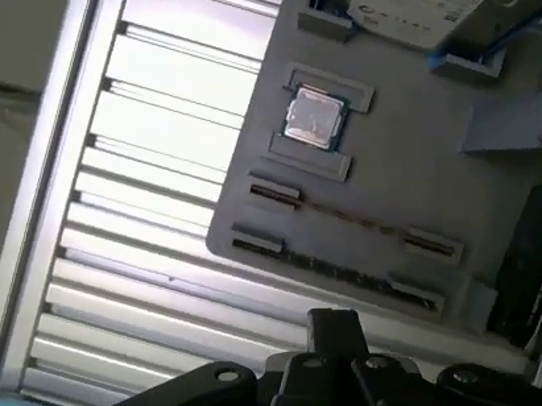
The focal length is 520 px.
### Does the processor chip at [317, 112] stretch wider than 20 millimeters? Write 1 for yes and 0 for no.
1

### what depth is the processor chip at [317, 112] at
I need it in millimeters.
333 millimeters

